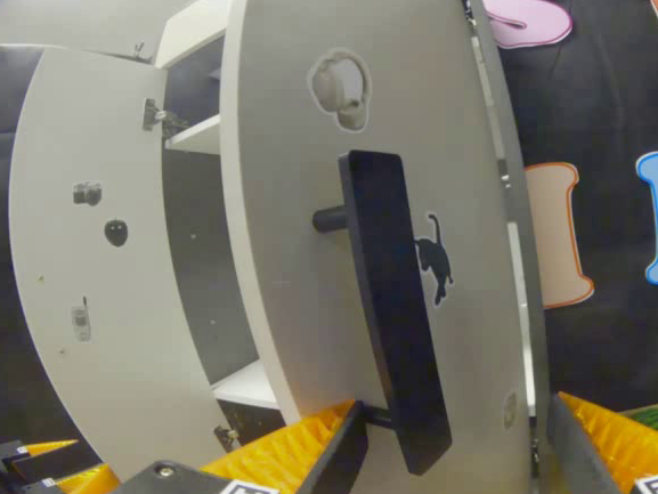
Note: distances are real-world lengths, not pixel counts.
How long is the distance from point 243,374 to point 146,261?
26.1cm

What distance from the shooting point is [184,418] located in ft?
1.526

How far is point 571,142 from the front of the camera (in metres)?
0.523

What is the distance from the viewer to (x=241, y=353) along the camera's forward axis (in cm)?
63.1

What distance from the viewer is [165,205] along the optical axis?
21.04 inches

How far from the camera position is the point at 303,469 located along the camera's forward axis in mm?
96

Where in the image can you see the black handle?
(391, 301)

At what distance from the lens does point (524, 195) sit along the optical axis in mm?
268

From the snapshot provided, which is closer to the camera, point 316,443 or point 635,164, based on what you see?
point 316,443

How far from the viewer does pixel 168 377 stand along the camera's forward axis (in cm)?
46.6

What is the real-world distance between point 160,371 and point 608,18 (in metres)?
1.061

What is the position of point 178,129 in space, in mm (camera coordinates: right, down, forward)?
(-270, -215, 553)

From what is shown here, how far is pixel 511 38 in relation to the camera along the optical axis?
55.0 cm

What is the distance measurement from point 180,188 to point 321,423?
0.536 metres

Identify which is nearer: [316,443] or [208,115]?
[316,443]

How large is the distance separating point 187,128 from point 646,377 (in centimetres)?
102.2

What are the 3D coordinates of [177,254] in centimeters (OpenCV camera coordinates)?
(-24.5, 1.3, 54.5)
